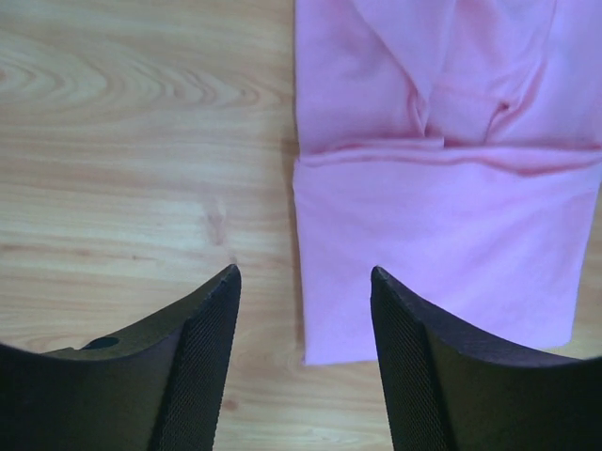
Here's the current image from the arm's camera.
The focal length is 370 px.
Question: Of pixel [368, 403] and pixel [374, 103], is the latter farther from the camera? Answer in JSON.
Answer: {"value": false}

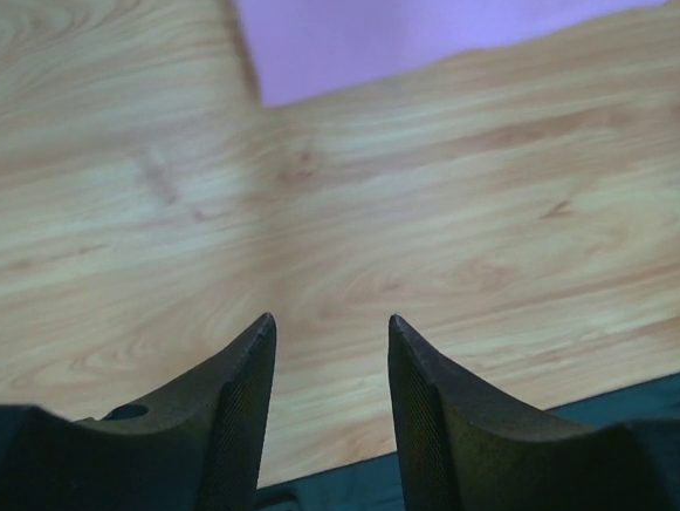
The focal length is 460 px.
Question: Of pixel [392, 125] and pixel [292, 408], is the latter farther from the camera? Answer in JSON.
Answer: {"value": true}

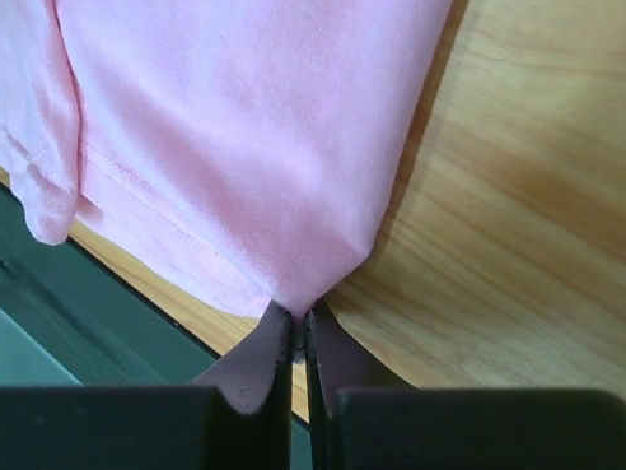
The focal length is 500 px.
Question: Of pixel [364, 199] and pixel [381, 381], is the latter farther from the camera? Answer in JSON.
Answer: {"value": false}

